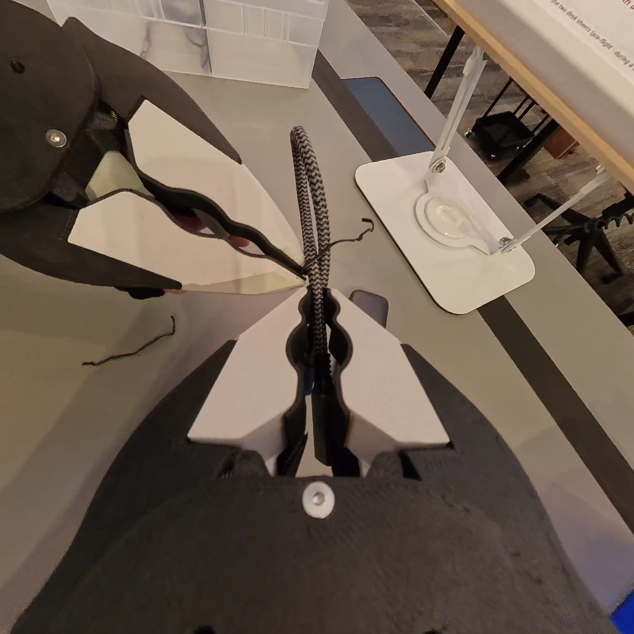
Query: Can you tell how far point <12, 467> is from the camera? Report lengths in millimetres.
Result: approx. 174 mm
Query: Is the separation between point <405, 129> and the camera under 980 mm? Write 1 for yes and 0 for no.
Result: 1
Query: What's farther from the viewpoint: point <306, 376> or point <467, 304>?
Result: point <467, 304>
Query: the depth at point <93, 386>? Report lengths in millimetres.
Result: approx. 200 mm
Query: Find the distance between point <48, 20> and the camera. Report lengths in millimetres.
Result: approx. 91 mm
Query: Say how far point <594, 42> is from point <12, 467>. Report lengths in millimetres.
Result: approx. 457 mm
Query: Quick one: depth of point <594, 42>? Report lengths in millimetres.
Result: approx. 164 mm
Query: What distance separates point <306, 376> from point <48, 20>? Report lengths in millimetres.
Result: approx. 165 mm
